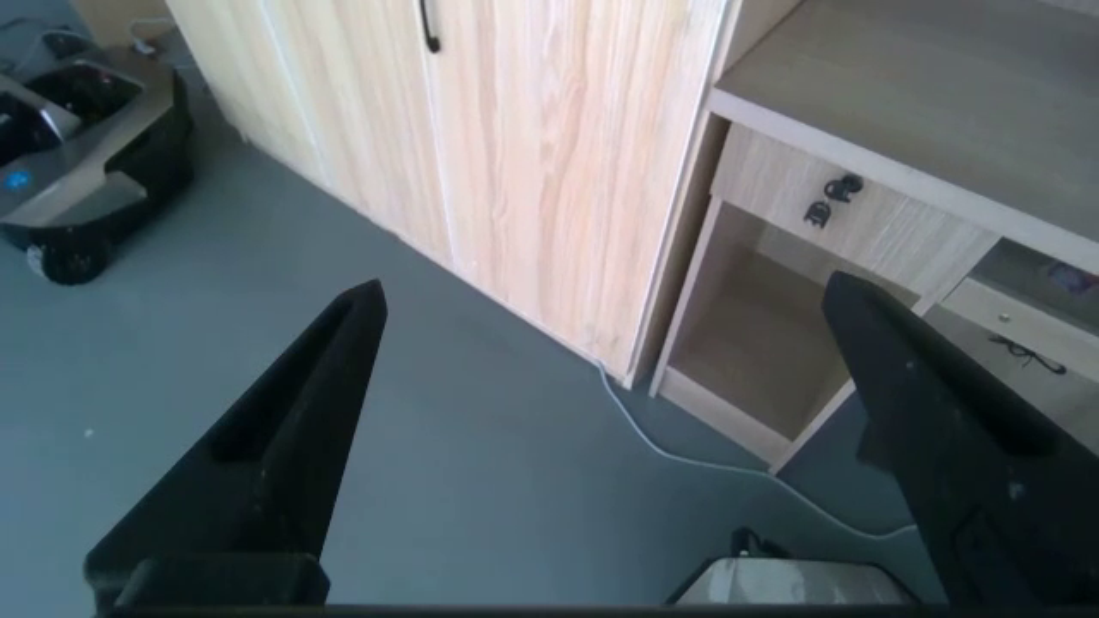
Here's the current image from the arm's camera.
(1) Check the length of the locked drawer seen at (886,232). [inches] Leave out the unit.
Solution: 11.1
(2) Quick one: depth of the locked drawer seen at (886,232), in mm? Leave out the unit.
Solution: 634
